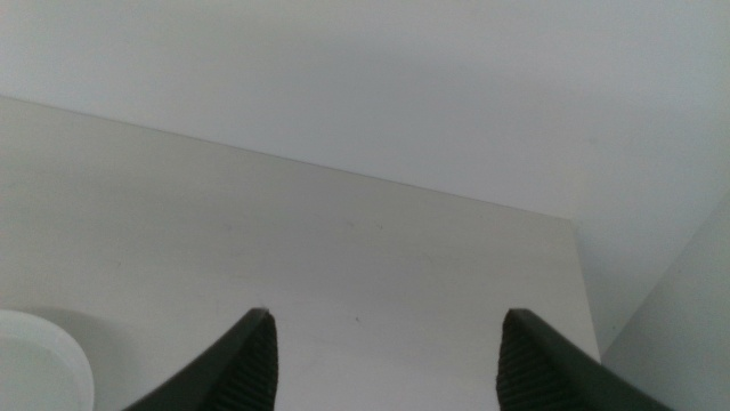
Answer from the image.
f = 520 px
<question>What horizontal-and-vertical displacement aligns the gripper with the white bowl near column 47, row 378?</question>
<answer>left 250 millimetres, then down 190 millimetres</answer>
